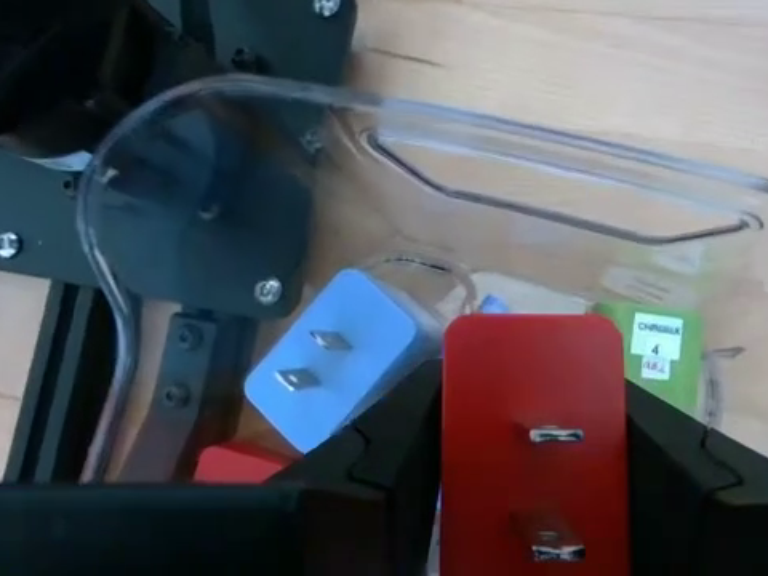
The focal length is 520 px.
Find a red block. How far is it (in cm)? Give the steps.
Pixel: (530, 402)
Edge pixels: (440, 444), (626, 444)
Size in the image = 626 - 440 = 186 px
Actual size ≈ 2.8 cm
Distance from the camera = focal length * actual size / size in the image = 520 * 2.8 / 186 = 7.8 cm
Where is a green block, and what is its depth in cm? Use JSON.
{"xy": [650, 343], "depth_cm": 14.9}
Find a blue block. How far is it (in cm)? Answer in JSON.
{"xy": [338, 360], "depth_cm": 13.9}
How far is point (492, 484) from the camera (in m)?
0.078
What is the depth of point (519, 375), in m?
0.080
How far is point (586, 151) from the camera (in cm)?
19.3
